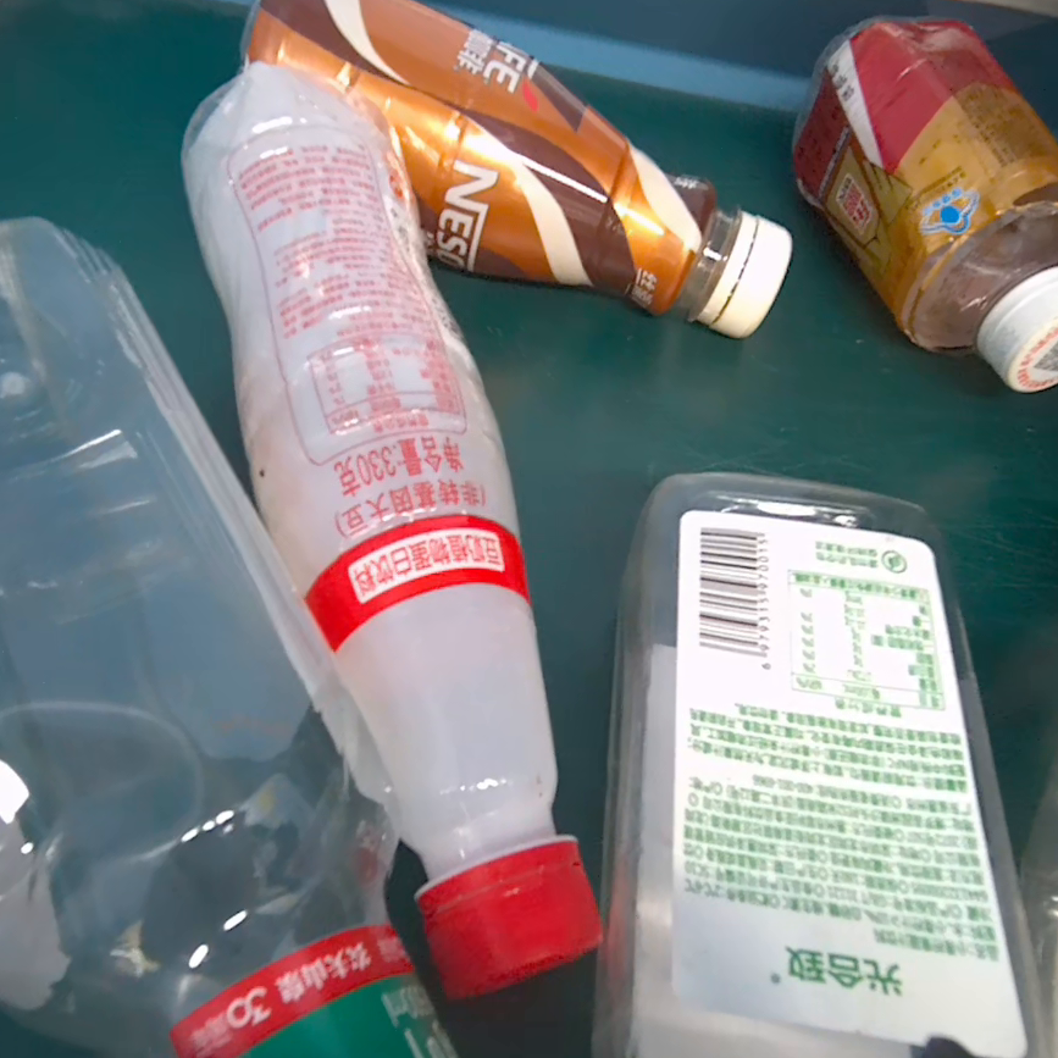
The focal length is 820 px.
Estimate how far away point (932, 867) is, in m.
0.130
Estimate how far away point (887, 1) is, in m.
0.305
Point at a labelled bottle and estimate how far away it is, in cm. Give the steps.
Position in the image: (544, 204)
Edge pixels: (255, 2), (743, 334)
Size in pixels = sqrt((743 - 255)^2 + (334 - 2)^2) = 590 px
Real size: about 16.2 cm
Distance = focal length * real size / size in pixels = 820 * 16.2 / 590 = 22.5 cm
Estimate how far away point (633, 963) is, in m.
0.121
